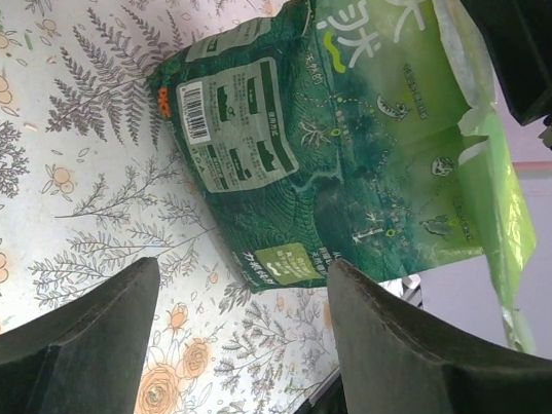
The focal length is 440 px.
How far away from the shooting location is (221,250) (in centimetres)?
36.8

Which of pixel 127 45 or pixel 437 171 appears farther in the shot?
pixel 127 45

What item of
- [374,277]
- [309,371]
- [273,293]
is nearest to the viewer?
[374,277]

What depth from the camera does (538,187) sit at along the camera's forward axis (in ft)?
2.12

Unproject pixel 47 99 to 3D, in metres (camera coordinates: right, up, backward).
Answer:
(-0.135, 0.064, -0.253)

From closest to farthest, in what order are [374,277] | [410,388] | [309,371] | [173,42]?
[410,388]
[374,277]
[173,42]
[309,371]

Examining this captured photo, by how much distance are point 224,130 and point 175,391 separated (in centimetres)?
19.2

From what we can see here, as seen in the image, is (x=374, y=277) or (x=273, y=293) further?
(x=273, y=293)

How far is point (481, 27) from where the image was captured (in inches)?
8.19

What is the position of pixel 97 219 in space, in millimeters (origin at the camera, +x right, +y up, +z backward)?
(-114, -8, -274)

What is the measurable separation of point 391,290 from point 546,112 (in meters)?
0.51

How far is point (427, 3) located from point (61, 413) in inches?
8.68

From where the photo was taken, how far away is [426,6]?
0.21 metres

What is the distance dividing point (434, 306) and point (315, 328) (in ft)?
1.21

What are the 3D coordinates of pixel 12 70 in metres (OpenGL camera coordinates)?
(-0.147, 0.076, -0.237)

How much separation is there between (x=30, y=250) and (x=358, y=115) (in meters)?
0.20

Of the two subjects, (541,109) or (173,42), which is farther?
(173,42)

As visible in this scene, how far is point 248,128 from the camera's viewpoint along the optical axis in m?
0.27

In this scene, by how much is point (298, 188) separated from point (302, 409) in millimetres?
282

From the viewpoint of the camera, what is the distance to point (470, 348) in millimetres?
78

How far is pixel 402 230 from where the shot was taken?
0.871 feet

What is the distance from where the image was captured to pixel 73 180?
0.26 metres

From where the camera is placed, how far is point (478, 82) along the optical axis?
0.21 m
